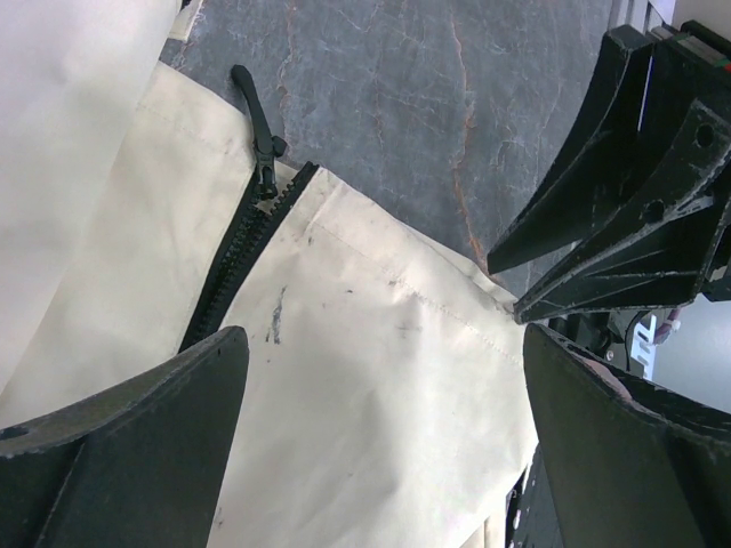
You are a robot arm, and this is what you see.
What is the lateral distance, with direction, from the gripper tips to the zipper in millimetres? No need to be exact.
=> 57 millimetres left.
if the hand moves 150 millimetres straight ahead, does it still fall short of the zipper
Answer yes or no.
=> No.
